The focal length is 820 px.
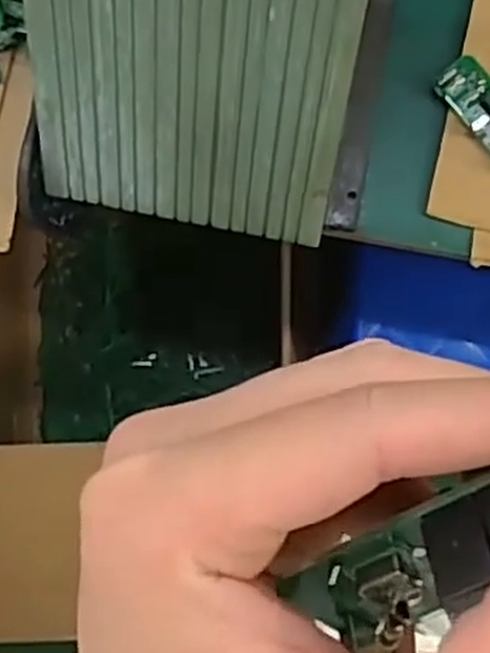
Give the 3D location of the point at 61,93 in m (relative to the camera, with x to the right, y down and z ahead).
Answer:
(-0.107, -0.136, 0.478)

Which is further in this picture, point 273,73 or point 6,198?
point 6,198

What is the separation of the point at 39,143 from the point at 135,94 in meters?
0.080

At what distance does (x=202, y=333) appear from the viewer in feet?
4.080

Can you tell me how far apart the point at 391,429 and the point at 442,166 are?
1.426 feet

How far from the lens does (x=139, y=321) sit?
1262 millimetres

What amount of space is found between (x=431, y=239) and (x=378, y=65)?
120mm

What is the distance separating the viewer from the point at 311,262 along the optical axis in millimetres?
1066

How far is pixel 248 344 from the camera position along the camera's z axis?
1.224 m

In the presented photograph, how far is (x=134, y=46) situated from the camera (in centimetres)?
44.8

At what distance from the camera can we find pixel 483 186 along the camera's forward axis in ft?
1.717

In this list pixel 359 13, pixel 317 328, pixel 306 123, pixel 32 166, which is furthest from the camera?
pixel 317 328

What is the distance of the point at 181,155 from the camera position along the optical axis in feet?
1.633

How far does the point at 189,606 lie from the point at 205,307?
1116 millimetres

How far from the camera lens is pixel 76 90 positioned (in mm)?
477

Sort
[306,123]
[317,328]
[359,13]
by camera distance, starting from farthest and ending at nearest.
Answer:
1. [317,328]
2. [306,123]
3. [359,13]

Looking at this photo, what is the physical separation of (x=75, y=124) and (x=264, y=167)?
0.116m

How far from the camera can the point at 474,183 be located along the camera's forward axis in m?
0.524

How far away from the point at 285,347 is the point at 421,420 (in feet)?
2.617

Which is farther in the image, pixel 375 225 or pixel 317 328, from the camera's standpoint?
pixel 317 328

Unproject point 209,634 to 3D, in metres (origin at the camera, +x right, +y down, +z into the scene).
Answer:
(-0.005, 0.044, 0.121)

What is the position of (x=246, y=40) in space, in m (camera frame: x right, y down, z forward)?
(0.001, -0.153, 0.430)

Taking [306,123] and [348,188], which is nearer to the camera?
[306,123]
